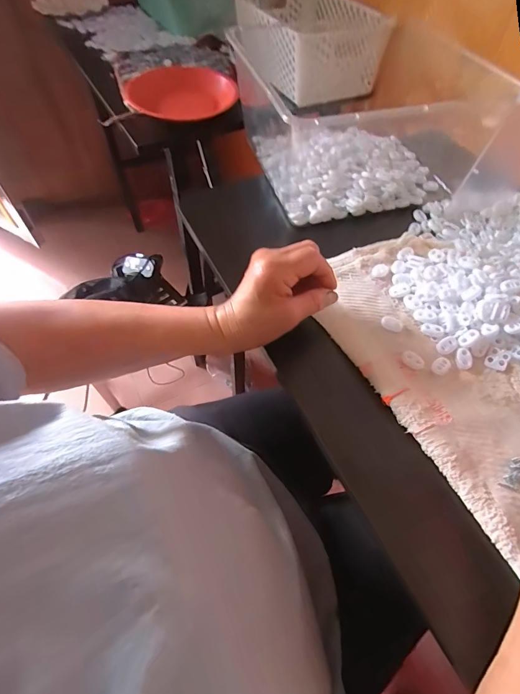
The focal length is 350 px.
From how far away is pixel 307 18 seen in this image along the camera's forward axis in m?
0.788

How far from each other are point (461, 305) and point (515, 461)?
0.155 m

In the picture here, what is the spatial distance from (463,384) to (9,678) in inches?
13.95

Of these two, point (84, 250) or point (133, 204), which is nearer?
point (133, 204)

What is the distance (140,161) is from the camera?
134.7 centimetres

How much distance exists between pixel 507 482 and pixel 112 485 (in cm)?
29.3

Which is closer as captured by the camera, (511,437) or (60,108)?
(511,437)

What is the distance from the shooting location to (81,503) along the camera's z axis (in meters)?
0.175

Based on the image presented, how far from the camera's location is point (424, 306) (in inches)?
14.83

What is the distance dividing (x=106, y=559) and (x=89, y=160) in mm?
1594

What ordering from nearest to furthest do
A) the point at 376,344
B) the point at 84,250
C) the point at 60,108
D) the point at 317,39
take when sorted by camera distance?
the point at 376,344 < the point at 317,39 < the point at 60,108 < the point at 84,250

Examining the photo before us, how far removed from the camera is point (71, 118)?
3.949ft

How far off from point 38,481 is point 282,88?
71.8cm

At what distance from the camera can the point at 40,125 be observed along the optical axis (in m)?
1.251

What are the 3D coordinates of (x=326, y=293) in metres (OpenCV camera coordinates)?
(0.065, -0.053, 0.344)

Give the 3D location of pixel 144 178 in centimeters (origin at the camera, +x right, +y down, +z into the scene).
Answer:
(-46.7, -68.3, 142.1)

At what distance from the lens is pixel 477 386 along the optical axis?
333mm

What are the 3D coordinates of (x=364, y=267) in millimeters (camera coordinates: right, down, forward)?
(125, -95, 417)

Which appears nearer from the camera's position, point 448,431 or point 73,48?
point 448,431

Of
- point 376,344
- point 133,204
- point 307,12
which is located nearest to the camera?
point 376,344

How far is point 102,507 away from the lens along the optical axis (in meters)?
0.181

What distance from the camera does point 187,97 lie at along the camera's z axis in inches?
25.33

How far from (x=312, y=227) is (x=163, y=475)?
1.199 feet
